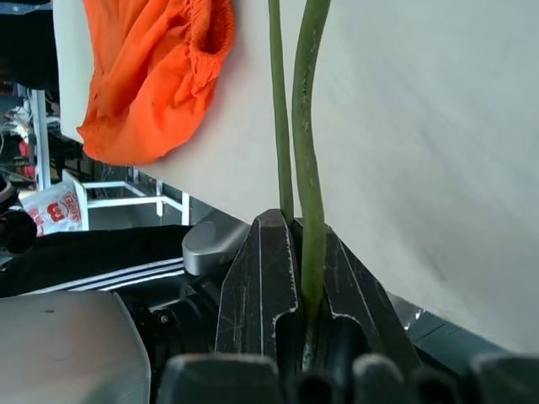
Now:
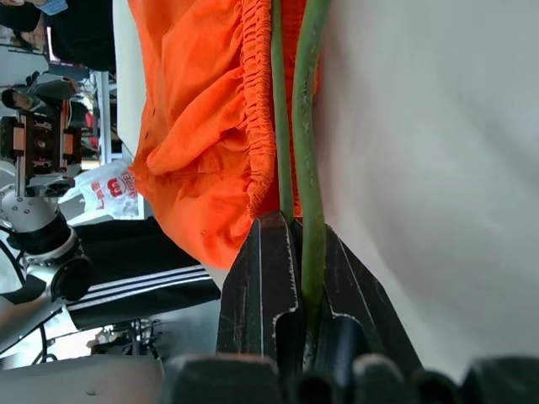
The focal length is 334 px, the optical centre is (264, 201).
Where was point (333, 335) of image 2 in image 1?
on the gripper
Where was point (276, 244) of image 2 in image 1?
on the gripper
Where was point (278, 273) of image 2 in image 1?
on the gripper
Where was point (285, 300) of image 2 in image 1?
on the gripper
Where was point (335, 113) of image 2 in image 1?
out of view
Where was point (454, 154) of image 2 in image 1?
out of view
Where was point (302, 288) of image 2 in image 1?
on the gripper
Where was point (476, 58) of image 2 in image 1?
out of view
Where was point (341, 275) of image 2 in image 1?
on the gripper
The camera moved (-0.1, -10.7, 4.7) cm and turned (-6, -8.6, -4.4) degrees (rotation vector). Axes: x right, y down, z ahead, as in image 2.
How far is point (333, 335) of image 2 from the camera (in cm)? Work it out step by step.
In image 1: it moves with the camera, so can't triangulate
Depth by eye: about 6.0 cm
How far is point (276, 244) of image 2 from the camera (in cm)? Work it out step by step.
In image 1: it moves with the camera, so can't triangulate
Depth by eye: about 7.2 cm
